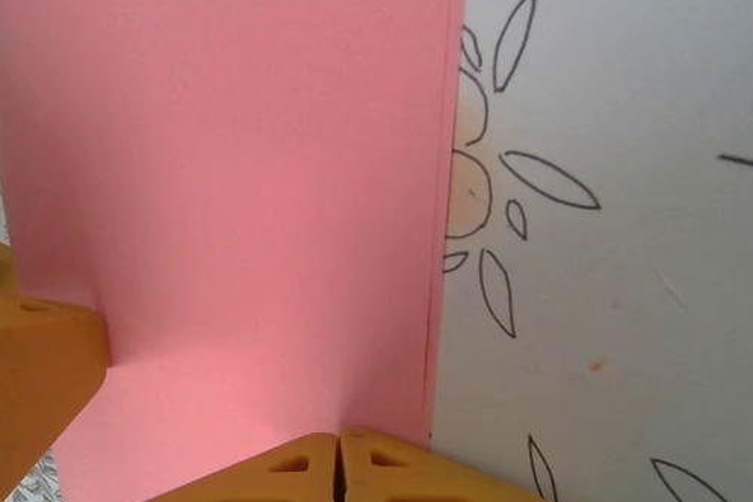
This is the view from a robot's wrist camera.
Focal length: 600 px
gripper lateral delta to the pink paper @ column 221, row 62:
left 1.7cm
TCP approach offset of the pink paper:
1.8cm
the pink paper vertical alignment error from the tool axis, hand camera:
up 5.8cm
